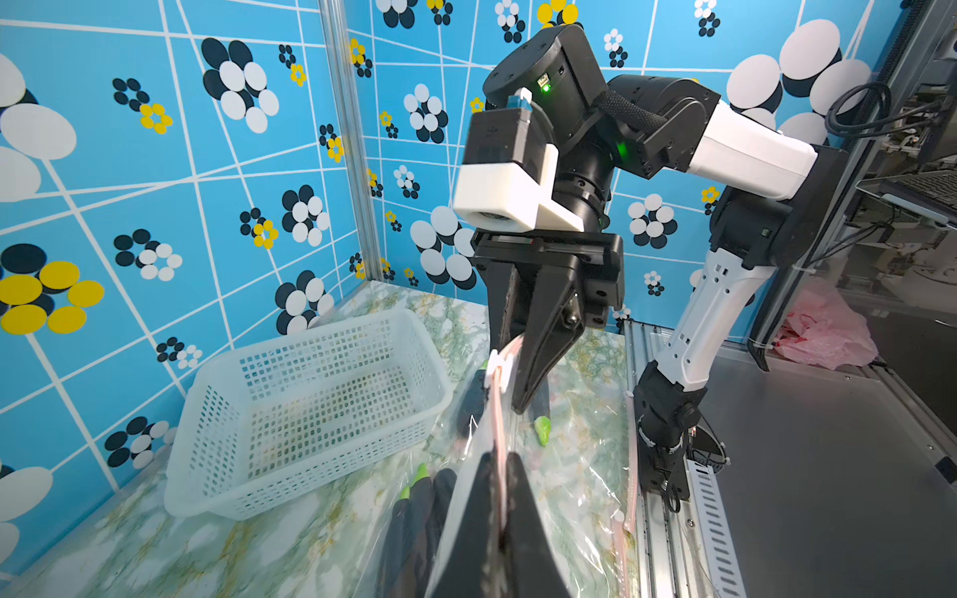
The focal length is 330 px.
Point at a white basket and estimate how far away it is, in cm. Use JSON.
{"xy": [300, 407], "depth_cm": 60.9}
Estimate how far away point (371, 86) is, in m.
0.803
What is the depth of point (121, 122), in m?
0.444
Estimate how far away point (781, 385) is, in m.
0.709
